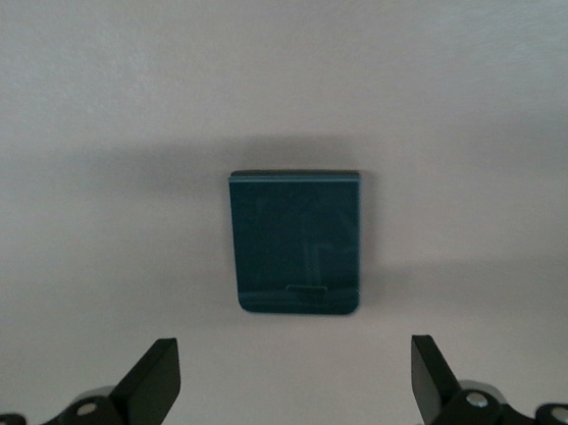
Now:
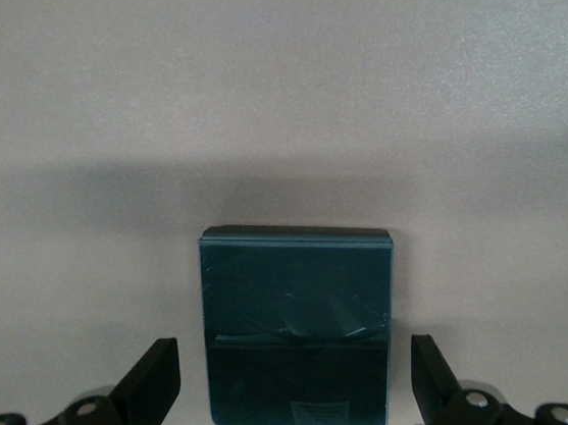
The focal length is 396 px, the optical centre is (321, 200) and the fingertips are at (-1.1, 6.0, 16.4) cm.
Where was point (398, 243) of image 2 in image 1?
[366, 181]
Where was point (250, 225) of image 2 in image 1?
[263, 169]
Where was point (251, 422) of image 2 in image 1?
[266, 306]
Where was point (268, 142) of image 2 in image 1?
[274, 110]
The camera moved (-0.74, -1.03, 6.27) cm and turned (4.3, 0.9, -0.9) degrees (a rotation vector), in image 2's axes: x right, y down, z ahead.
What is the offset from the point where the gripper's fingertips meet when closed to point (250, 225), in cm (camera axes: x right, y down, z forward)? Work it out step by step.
Match in image 1: (263, 169)
Lens distortion: small
Corrected for the turn = (263, 169) rotated by (-4.3, -0.9, 0.9) degrees = (257, 198)
Disparity in y = 198 − 225 = -27 px
Pixels from centre = 198 − 200 = -2 px
Depth = (focal length × move down − pixels from centre × move ahead) / disparity = (396 × (-1.03) − (-2) × 6.27) / (-27) = (-407.88 − (-12.54)) / (-27) = -395.34 / (-27) = 14.6 cm
Right of the camera = (x − centre x) × depth / focal length = (250 − 321) × 14.6 / 396 = -2.6 cm
Down from the camera = (y − centre y) × depth / focal length = (225 − 200) × 14.6 / 396 = 0.9 cm
Offset = (right, down, depth) − fingertips = (-2.6, 0.9, 14.6) − (-1.1, 6.0, 16.4) = (-1.5, -5.1, -1.8) cm
Between the fingers? no
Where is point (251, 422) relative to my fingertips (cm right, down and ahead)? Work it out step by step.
Match in image 1: (266, 306)
Lens distortion: small
Corrected for the turn = (266, 306) rotated by (-4.3, -0.9, 0.9) degrees = (256, 338)
Disparity in y = 338 − 422 = -84 px
Pixels from centre = 338 − 200 = 138 px
Depth = (focal length × move down − pixels from centre × move ahead) / disparity = (396 × (-1.03) − 138 × 6.27) / (-84) = (-407.88 − 865.26) / (-84) = -1273.14 / (-84) = 15.2 cm
Right of the camera = (x − centre x) × depth / focal length = (251 − 321) × 15.2 / 396 = -2.7 cm
Down from the camera = (y − centre y) × depth / focal length = (422 − 200) × 15.2 / 396 = 8.5 cm
Offset = (right, down, depth) − fingertips = (-2.7, 8.5, 15.2) − (-1.1, 6.0, 16.4) = (-1.6, 2.5, -1.2) cm
Between the fingers? no
